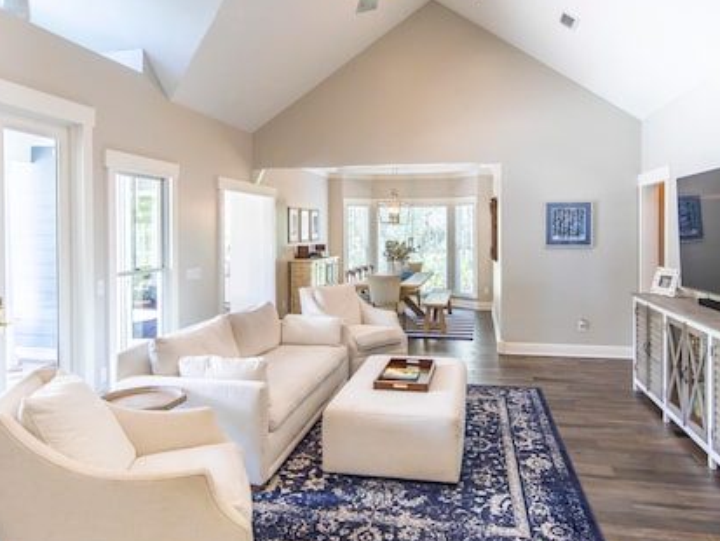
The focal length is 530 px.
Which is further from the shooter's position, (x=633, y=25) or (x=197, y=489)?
(x=633, y=25)

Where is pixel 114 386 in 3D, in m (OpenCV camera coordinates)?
(-1.46, 0.69, 3.22)

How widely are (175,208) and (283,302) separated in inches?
129

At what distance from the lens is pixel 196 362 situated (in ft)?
10.6

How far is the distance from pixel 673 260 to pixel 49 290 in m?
5.27

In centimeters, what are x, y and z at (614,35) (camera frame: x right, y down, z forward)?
(214, -197, 431)

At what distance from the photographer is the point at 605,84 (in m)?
5.36

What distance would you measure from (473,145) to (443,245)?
15.7 feet

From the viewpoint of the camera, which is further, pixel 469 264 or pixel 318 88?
pixel 469 264

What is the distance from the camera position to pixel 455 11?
593 centimetres

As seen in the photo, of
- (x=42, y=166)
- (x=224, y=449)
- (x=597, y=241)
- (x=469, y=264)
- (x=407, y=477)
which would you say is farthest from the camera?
(x=469, y=264)

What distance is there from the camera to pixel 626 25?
4027mm

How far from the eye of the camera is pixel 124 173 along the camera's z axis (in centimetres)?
445

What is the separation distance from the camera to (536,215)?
5995mm

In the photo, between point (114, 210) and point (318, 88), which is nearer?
point (114, 210)

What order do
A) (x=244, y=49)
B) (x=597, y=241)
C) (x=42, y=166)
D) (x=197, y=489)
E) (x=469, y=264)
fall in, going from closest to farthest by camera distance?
(x=197, y=489) → (x=42, y=166) → (x=244, y=49) → (x=597, y=241) → (x=469, y=264)

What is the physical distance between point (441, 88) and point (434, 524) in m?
4.94

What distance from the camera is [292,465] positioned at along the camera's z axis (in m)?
3.28

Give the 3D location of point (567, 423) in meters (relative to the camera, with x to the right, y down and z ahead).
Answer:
(1.57, 1.15, 3.89)

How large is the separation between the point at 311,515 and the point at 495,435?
5.11 ft

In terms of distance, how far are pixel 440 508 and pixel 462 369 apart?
123cm

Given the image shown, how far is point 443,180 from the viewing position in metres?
10.7

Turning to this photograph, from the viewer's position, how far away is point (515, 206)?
604cm
